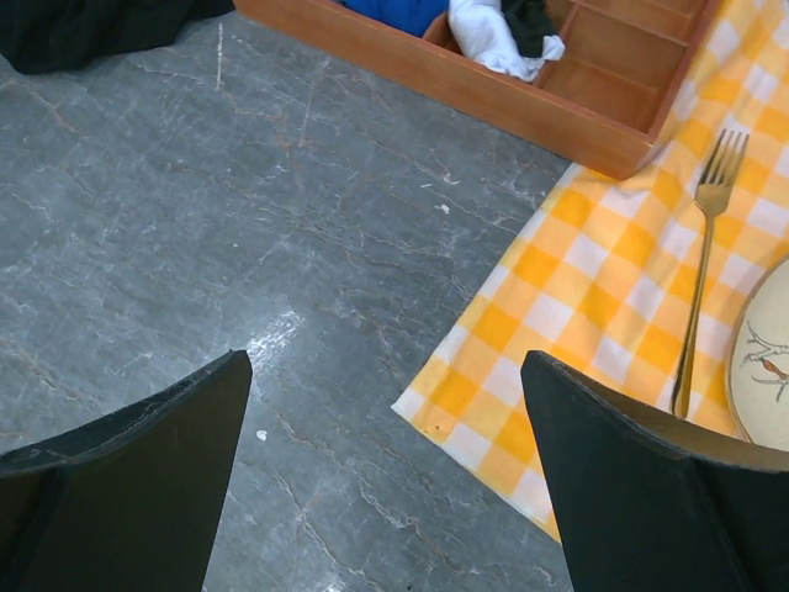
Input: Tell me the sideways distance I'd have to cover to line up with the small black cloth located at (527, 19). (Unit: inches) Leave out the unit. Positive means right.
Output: +3.9
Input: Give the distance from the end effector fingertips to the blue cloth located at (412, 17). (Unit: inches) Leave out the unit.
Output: 11.8
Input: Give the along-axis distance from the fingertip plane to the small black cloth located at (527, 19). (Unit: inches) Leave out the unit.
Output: 11.3
